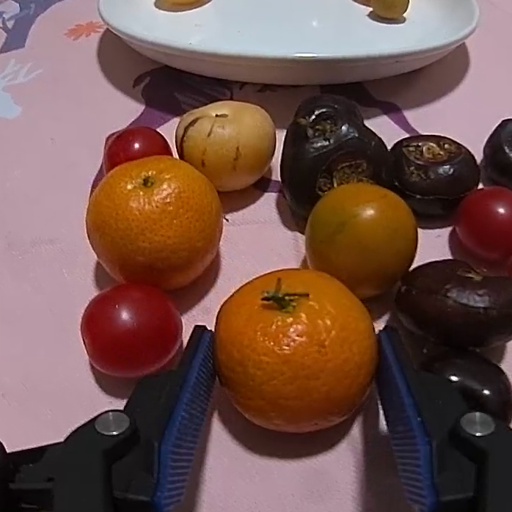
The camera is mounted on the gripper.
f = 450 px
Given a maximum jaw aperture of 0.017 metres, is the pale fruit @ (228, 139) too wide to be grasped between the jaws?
Yes
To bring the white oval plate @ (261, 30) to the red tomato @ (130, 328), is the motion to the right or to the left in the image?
Left
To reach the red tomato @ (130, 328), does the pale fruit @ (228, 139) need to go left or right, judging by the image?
Left
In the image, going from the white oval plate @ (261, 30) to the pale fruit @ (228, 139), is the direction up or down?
Down
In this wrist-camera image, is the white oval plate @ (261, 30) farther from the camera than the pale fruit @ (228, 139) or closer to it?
Farther
